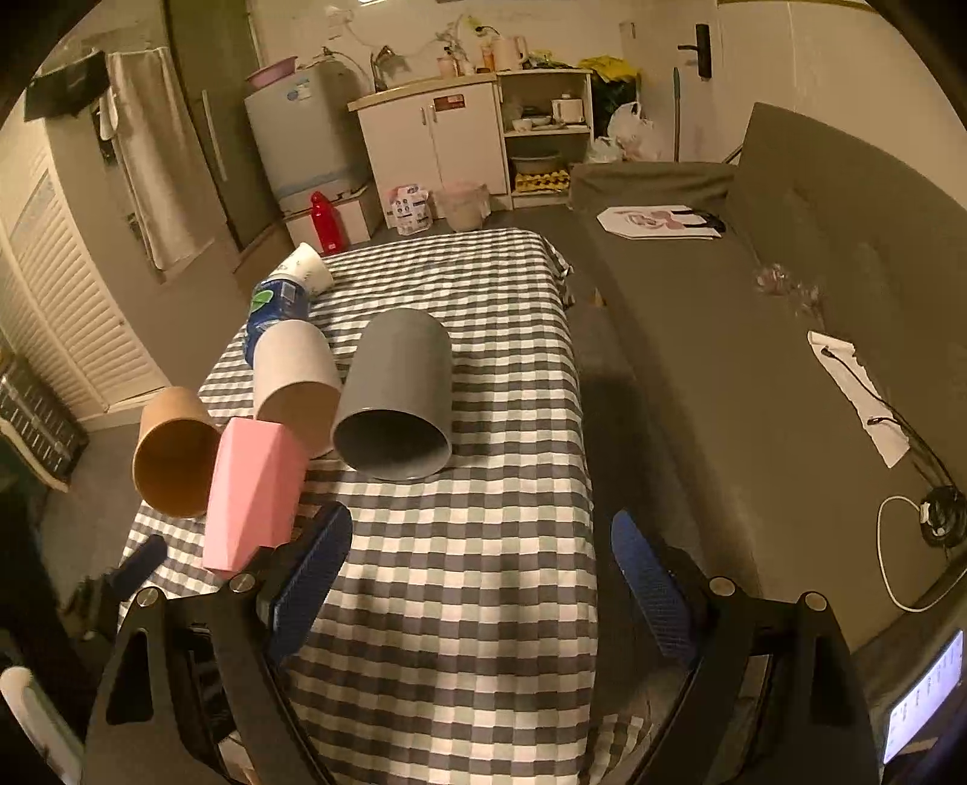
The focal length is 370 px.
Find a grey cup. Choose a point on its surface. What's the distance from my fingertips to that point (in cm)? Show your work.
Where the fingertips would meet: at (486, 508), depth ~ 12.9 cm
Grey cup: at (391, 426), depth ~ 25.4 cm
Forward = object depth - fingertip depth = 25.4 - 12.9 = 12.5 cm
Right of the fingertips ~ -6.5 cm
Down from the fingertips ~ -2.2 cm
Distance = sqrt(forward**2 + right**2 + down**2) = sqrt(12.5**2 + (-6.5)**2 + (-2.2)**2) = 14.3 cm
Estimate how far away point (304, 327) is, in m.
0.266
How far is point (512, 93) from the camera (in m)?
1.483
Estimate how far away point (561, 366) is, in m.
0.278
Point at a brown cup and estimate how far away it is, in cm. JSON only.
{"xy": [173, 467], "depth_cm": 24.0}
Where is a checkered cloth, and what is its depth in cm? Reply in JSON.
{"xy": [445, 660], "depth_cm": 15.4}
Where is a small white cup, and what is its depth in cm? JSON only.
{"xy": [303, 265], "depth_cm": 37.4}
